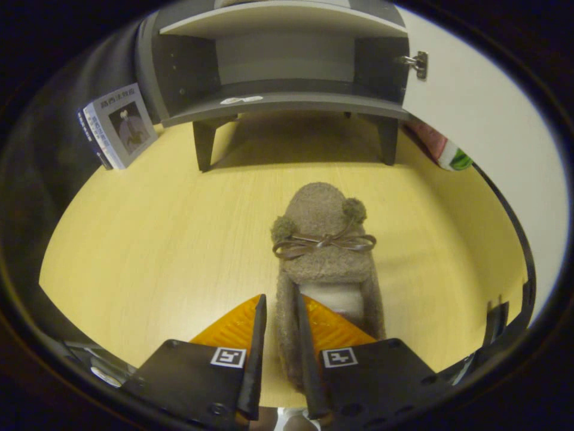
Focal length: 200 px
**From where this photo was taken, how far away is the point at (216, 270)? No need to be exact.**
Close to 20 centimetres.

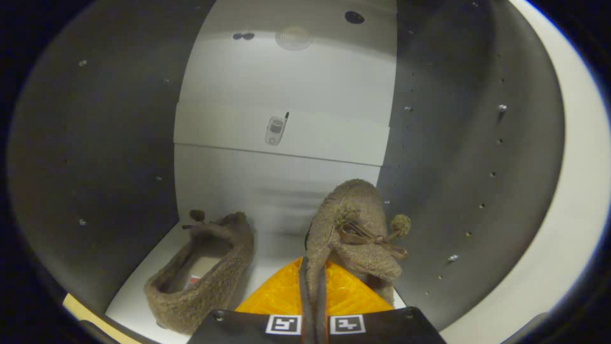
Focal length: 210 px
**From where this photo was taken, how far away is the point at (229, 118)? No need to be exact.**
Close to 29 centimetres.

